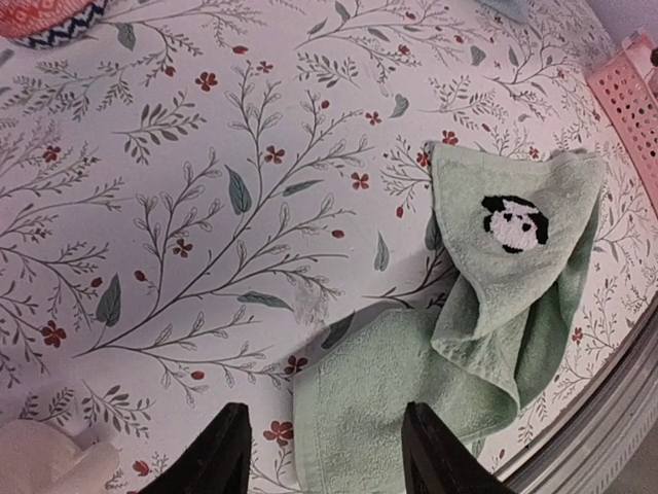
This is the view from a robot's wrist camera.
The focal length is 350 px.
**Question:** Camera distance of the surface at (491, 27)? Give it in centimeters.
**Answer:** ~32 centimeters

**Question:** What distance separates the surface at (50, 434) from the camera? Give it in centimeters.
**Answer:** ~16 centimeters

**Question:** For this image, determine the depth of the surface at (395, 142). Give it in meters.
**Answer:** ~0.26 meters

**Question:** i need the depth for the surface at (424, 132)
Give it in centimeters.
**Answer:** ~26 centimeters

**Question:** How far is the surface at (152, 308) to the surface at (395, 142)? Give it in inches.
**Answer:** ~8 inches

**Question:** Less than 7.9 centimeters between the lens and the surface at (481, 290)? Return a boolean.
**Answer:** false

